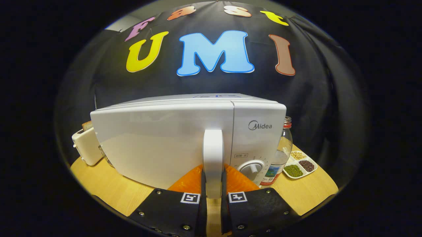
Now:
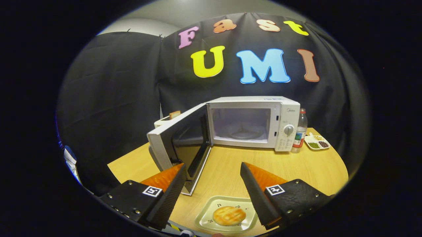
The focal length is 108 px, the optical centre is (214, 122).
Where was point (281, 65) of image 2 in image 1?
[241, 49]
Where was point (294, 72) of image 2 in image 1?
[261, 60]
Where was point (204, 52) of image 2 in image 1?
[144, 41]
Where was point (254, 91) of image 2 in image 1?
[195, 86]
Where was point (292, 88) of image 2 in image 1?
[258, 81]
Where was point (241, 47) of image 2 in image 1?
[190, 31]
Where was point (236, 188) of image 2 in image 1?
out of view
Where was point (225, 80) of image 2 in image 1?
[158, 73]
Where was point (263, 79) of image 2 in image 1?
[210, 69]
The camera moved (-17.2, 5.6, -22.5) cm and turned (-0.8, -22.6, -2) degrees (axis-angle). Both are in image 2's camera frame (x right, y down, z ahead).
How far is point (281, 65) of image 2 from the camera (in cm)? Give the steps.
Same point in image 1: (241, 49)
Lens distortion: too large to triangulate
Depth by eye ≈ 51.1 cm
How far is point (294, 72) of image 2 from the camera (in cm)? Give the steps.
Same point in image 1: (261, 60)
Lens distortion: too large to triangulate
Depth by eye ≈ 48.5 cm
